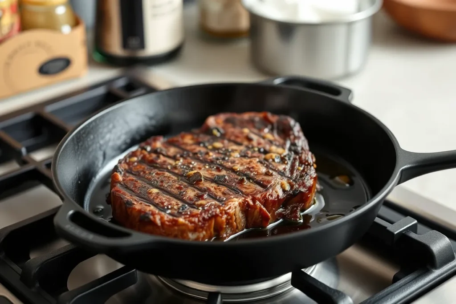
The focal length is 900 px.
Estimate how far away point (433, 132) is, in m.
0.969
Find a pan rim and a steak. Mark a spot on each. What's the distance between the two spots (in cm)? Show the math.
Pan rim: pixel (223, 243), depth ≈ 64.4 cm
Steak: pixel (216, 177), depth ≈ 78.0 cm
Gap in the image plane ≈ 4.4 cm
Depth gap = 78.0 − 64.4 = 13.6 cm
Distance = √(gap in the image plane² + depth gap²) = √(4.4² + 13.6²) = 14.3 cm
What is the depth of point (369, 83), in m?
1.084
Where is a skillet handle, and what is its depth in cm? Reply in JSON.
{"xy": [95, 231], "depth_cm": 68.0}
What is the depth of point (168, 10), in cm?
107.8
